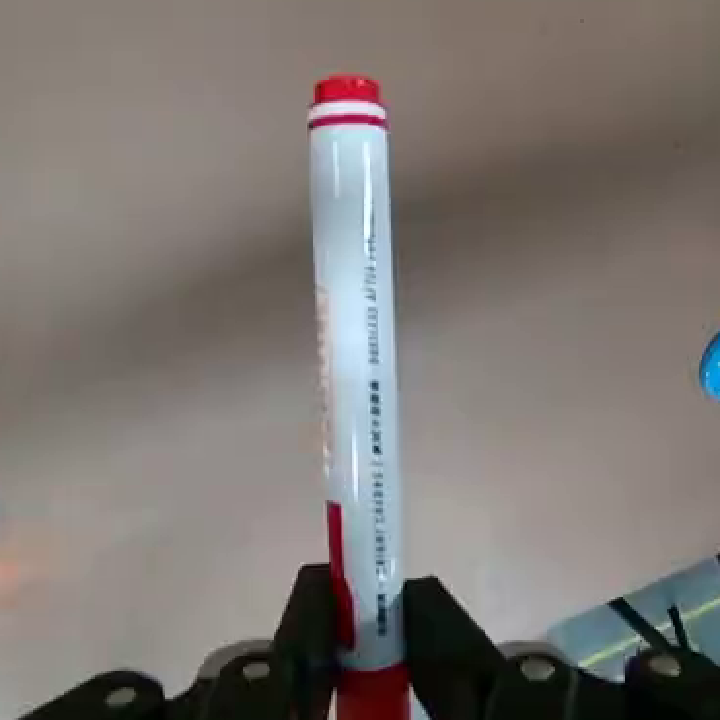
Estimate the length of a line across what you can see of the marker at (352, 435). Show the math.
Physical size ≈ 1.4 cm
Edge pixels: (323, 437), (395, 434)
Size in the image = √((395 - 323)² + (437 - 434)²) = 72 px
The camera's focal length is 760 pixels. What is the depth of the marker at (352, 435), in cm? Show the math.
Depth = focal length · physical size / size in the image = 760 · 1.4 / 72 = 14.8 cm
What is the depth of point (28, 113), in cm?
44.3
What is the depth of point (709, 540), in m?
1.114
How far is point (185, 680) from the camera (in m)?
0.875
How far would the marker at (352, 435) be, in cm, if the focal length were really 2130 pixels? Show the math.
Depth = focal length · physical size / size in the image = 2130 · 1.4 / 72 = 41.4 cm
